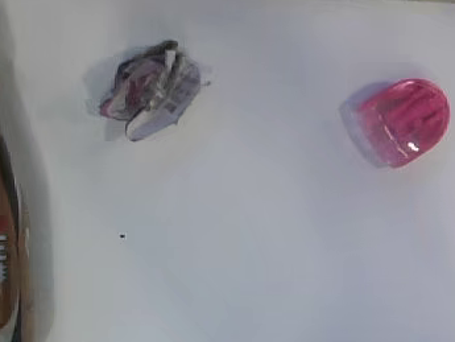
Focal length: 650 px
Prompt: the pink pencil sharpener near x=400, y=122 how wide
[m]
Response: 0.048 meters.

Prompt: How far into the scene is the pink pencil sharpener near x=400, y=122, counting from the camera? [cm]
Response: 31.6 centimeters.

